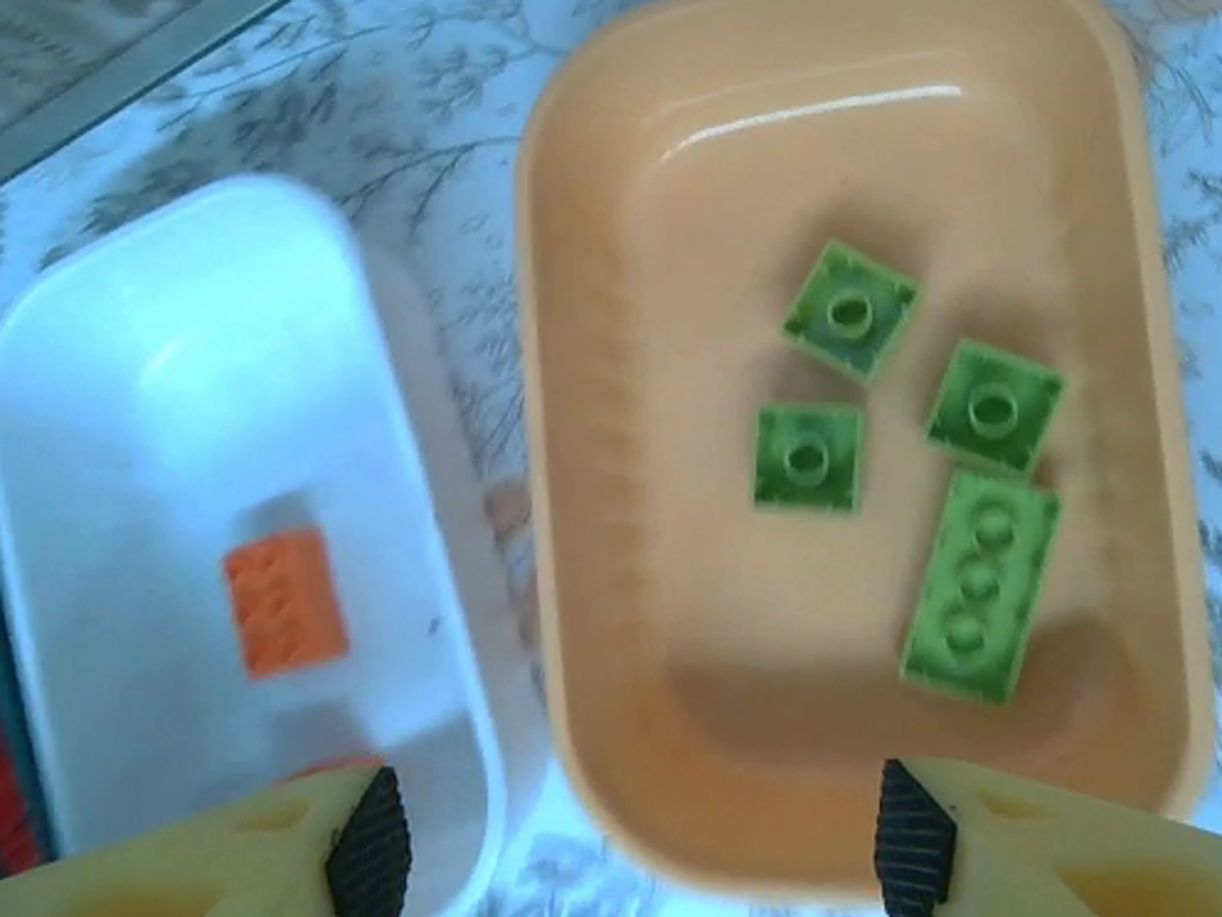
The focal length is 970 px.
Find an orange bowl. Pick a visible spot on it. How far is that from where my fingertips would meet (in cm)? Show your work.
Where the fingertips would meet: at (645, 807), depth ≈ 9.3 cm
Orange bowl: at (627, 343), depth ≈ 32.4 cm
Ahead = object depth − fingertip depth = 32.4 − 9.3 = 23.1 cm
Right of the fingertips ≈ -0.3 cm
Down from the fingertips ≈ -6.8 cm
Distance = √(ahead² + right² + down²) = √(23.1² + (-0.3)² + (-6.8)²) = 24.1 cm
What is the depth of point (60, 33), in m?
0.41
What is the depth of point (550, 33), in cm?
34.8
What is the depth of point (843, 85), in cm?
29.9
